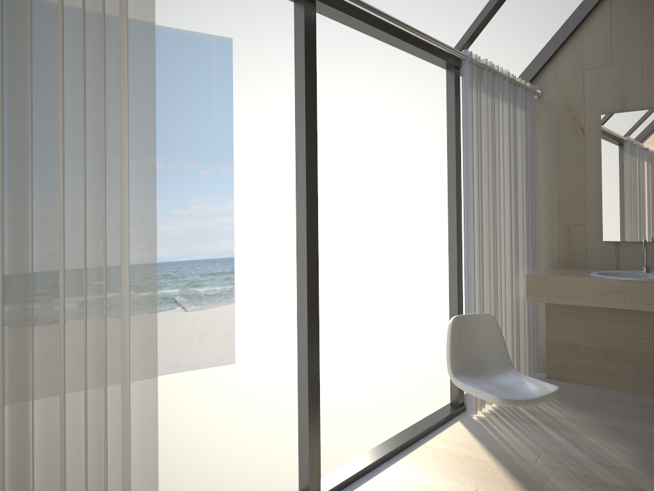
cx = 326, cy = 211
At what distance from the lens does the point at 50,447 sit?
1.34 m

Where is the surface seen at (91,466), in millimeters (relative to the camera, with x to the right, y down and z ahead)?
(-600, 649, 1441)

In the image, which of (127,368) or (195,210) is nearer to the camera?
(127,368)

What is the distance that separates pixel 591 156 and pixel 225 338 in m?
11.0

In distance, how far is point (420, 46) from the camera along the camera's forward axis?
3.00 m

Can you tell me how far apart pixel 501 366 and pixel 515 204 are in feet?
4.47

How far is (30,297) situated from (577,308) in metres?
3.57

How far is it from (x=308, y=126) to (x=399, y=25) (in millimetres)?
736

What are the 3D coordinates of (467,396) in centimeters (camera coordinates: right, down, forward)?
(79, 104, 319)

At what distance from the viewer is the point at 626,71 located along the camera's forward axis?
3.83 meters

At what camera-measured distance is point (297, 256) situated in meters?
2.29

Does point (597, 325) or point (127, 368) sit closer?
point (127, 368)

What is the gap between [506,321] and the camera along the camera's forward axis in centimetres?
363

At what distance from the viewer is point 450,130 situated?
11.1ft

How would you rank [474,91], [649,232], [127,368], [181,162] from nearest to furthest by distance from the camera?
[127,368] < [474,91] < [649,232] < [181,162]

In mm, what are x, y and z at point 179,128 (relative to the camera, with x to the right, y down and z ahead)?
(-3374, -1894, 12958)

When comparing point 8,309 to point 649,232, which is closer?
point 8,309

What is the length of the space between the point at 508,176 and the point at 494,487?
6.29 feet

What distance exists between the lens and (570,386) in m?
3.83

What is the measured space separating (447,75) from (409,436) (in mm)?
2051

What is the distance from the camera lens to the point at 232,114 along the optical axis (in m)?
13.6

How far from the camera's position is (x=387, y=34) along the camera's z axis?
9.07 ft

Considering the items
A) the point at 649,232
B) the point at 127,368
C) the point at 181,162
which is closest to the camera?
the point at 127,368
